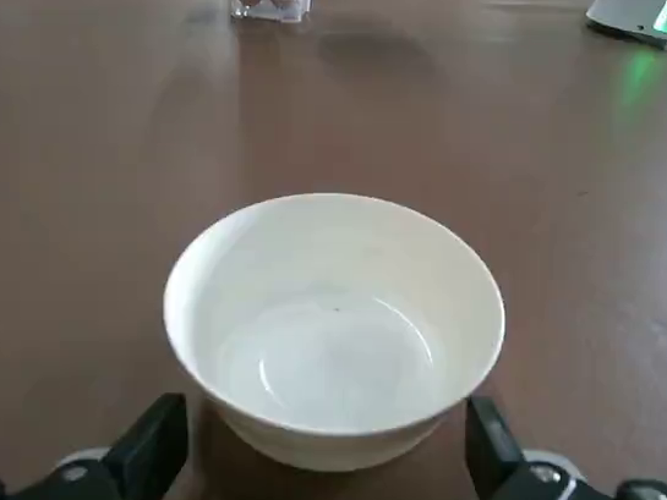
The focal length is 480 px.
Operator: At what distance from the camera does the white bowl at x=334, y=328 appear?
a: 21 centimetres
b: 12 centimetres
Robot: a
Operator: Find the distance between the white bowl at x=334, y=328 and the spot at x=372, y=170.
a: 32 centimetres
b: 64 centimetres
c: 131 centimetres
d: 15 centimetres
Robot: d
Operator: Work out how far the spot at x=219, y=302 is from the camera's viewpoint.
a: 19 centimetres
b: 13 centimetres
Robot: a
